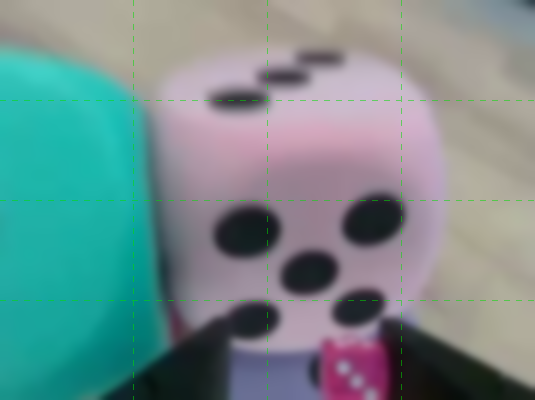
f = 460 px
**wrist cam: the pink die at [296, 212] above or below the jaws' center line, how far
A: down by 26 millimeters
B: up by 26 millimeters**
B

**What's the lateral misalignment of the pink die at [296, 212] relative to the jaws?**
Left by 2 millimeters.

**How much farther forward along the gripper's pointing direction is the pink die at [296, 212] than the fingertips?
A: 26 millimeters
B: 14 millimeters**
B

